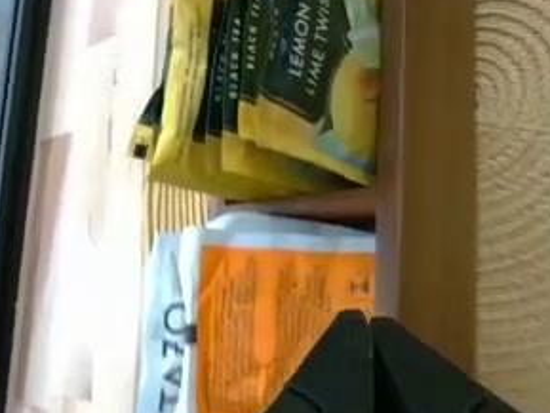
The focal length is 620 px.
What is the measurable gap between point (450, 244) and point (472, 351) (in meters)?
0.039

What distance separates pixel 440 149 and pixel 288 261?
61mm

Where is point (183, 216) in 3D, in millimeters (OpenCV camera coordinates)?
(-46, 5, 319)

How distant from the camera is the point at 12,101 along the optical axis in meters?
0.445

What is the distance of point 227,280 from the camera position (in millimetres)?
195

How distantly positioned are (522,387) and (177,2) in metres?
0.164

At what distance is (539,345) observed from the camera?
189 millimetres

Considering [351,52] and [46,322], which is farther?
[46,322]

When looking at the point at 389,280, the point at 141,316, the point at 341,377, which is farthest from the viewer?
the point at 141,316

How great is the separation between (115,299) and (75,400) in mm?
66

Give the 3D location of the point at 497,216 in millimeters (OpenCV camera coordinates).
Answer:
(76, 3, 206)

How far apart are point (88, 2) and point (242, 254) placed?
29.7cm

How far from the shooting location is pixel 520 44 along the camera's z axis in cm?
21.1

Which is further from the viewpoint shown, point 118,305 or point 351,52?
point 118,305

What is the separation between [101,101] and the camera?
0.394 meters

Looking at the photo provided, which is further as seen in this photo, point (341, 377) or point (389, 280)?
point (389, 280)

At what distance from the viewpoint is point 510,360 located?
19.5 cm

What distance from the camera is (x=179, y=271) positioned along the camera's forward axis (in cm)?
20.3

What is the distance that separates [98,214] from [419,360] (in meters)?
0.320

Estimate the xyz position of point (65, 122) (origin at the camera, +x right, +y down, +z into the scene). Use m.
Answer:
(-0.138, -0.055, 0.421)

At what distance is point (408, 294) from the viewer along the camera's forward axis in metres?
0.175

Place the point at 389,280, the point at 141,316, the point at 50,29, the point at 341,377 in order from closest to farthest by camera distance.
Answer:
the point at 341,377
the point at 389,280
the point at 141,316
the point at 50,29

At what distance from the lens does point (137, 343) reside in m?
0.331
